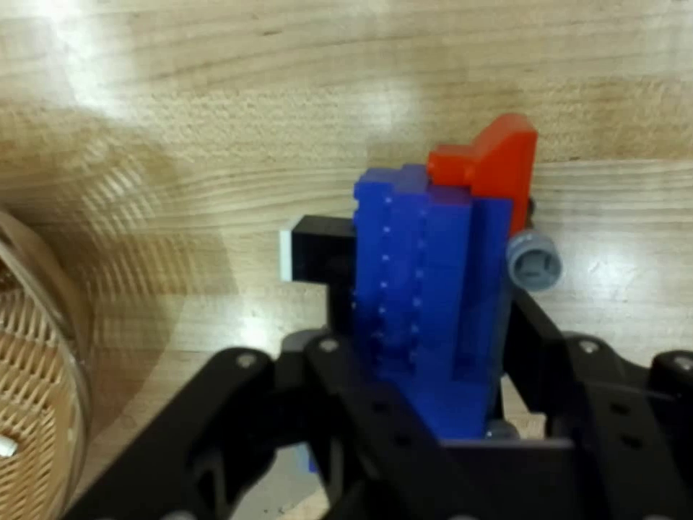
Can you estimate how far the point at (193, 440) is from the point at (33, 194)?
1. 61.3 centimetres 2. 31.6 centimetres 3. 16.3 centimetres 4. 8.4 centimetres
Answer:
3
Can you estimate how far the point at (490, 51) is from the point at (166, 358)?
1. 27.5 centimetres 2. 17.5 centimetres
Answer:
2
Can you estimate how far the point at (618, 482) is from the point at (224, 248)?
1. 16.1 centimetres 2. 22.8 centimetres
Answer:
1
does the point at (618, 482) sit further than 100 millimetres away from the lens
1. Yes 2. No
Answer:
2
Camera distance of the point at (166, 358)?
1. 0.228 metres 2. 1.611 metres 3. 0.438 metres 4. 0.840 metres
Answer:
1
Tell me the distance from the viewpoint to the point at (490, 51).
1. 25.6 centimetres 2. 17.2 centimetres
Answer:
2
